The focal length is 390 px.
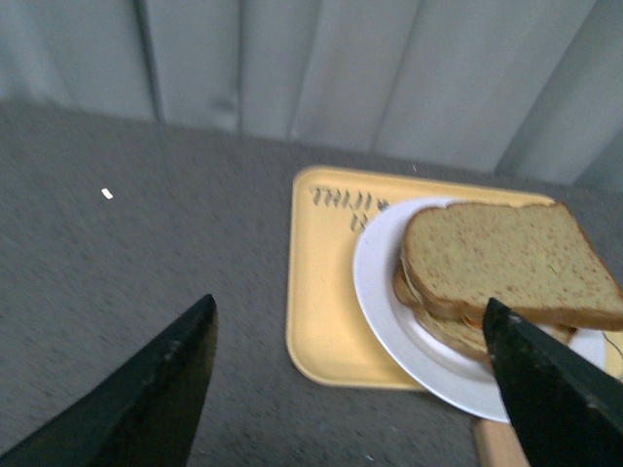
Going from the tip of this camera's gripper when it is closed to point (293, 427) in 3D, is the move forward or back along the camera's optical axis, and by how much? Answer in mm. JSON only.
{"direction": "forward", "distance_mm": 154}

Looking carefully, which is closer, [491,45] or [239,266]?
[239,266]

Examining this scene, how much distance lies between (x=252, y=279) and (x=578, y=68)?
0.392 m

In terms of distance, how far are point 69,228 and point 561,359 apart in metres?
0.363

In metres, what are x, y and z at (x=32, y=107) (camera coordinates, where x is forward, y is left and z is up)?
(0.420, 0.304, 0.144)

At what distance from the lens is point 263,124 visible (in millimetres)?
441

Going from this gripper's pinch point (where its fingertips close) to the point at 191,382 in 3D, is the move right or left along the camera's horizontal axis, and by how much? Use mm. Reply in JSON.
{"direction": "left", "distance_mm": 36}

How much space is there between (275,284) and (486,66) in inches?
11.61

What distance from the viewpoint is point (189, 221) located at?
0.356m

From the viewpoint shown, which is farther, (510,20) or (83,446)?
(510,20)

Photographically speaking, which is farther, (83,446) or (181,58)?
(181,58)

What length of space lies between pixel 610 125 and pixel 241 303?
17.27 inches

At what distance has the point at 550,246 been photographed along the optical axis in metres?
0.300

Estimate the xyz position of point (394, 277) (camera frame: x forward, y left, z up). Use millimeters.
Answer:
(318, -68, -31)

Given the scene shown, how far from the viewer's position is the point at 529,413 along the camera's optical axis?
0.082 m

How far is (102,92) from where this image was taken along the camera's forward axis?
42.0cm

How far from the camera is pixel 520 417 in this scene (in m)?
0.084

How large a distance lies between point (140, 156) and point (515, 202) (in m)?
0.413

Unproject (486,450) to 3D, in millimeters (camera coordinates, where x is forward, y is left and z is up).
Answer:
(260, -118, -143)

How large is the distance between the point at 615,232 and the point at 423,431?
36.2cm

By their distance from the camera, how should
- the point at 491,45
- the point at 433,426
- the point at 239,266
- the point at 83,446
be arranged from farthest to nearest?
the point at 491,45
the point at 239,266
the point at 433,426
the point at 83,446

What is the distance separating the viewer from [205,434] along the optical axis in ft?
0.802

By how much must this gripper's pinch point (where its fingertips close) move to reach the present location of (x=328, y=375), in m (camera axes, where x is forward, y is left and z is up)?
(0.178, -0.002, -0.079)

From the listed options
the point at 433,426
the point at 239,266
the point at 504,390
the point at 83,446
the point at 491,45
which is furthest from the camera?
the point at 491,45

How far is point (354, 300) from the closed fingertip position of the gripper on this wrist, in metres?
0.229

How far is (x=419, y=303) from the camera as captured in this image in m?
0.285

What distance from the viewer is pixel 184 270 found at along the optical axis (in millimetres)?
322
